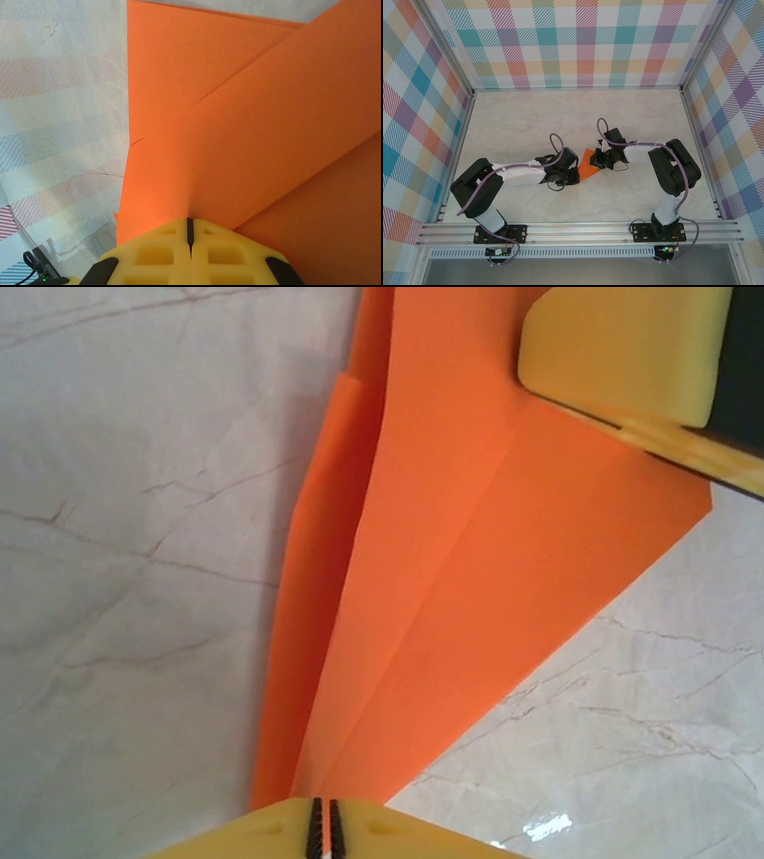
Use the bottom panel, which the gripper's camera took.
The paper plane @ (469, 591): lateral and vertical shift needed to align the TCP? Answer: About 27 millimetres right and 32 millimetres up.
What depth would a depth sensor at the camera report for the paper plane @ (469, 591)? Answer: The paper plane @ (469, 591) sits about 104 millimetres away.
